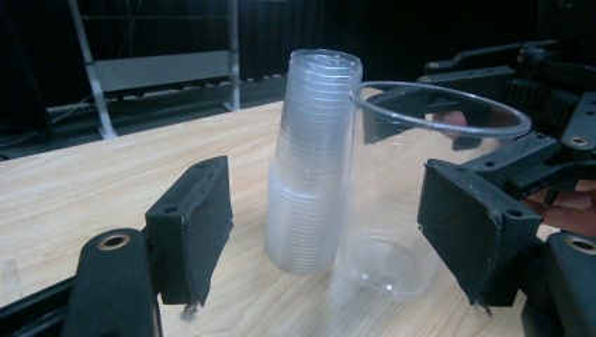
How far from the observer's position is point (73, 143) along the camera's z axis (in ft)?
4.974

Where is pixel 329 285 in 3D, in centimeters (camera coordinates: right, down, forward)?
(2.8, 10.4, 27.1)

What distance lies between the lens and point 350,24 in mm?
1502

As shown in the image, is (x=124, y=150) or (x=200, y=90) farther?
(x=200, y=90)

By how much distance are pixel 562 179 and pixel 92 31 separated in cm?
202.1

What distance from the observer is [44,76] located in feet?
5.517

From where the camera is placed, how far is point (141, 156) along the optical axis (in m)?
0.417

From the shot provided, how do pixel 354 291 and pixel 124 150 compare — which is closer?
pixel 354 291

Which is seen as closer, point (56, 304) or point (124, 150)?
point (56, 304)

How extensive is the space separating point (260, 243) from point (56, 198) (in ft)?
0.763

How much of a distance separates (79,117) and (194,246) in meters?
2.112

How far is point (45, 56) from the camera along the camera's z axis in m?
1.647

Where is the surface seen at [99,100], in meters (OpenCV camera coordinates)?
(-0.958, -0.331, 1.459)

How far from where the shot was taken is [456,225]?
8.0 centimetres

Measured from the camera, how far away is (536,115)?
0.160 m

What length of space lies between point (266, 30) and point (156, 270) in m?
2.568

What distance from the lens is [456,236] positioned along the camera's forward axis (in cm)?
8.1
